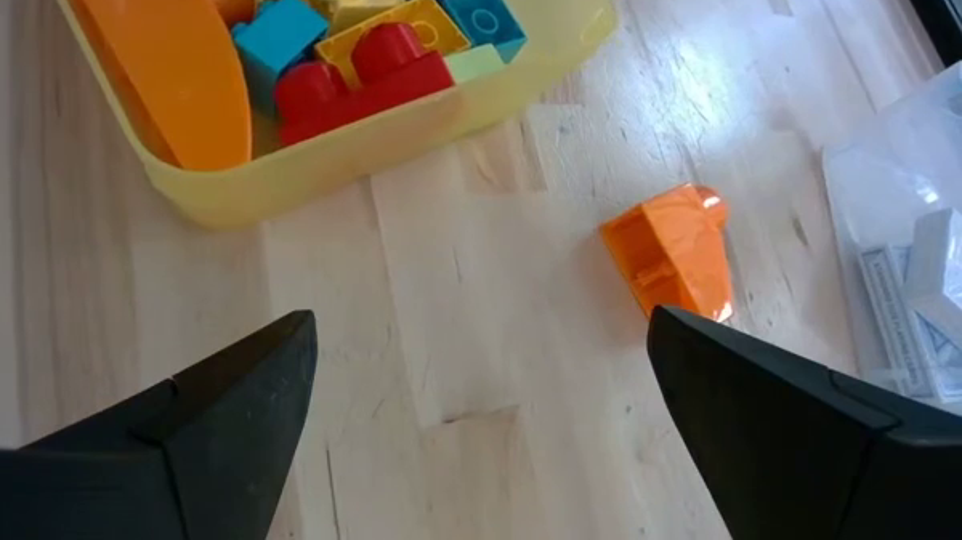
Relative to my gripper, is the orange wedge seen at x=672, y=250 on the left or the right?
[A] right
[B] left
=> [A] right
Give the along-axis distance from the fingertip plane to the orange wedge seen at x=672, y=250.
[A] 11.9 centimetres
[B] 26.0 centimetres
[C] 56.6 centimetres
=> [A] 11.9 centimetres
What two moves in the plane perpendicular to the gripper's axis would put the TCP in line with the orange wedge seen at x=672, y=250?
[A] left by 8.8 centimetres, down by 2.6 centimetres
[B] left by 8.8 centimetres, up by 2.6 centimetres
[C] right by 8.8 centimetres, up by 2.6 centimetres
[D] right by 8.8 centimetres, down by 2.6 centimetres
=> [D] right by 8.8 centimetres, down by 2.6 centimetres
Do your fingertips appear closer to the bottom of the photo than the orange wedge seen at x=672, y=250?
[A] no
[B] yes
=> [B] yes
